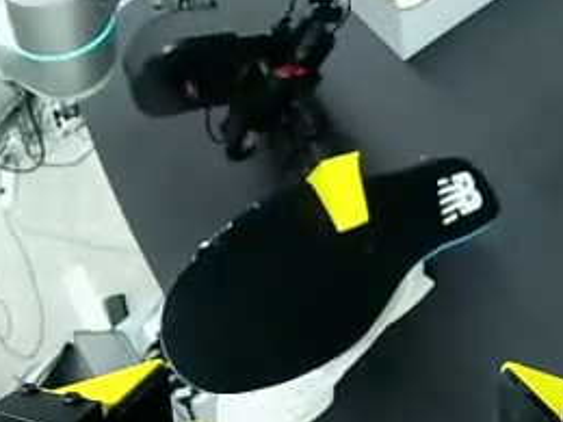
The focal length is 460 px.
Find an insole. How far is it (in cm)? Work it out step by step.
Pixel: (282, 293)
Opposite edges: (277, 195), (367, 331)
Apparent size = √((367 − 277)² + (331 − 195)²) = 163 px
Physical size ≈ 8.4 cm
Distance = focal length × physical size / apparent size = 460 × 8.4 / 163 = 23.7 cm
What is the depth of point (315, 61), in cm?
25.5
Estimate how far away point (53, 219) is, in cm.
148.2
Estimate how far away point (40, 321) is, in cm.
140.7
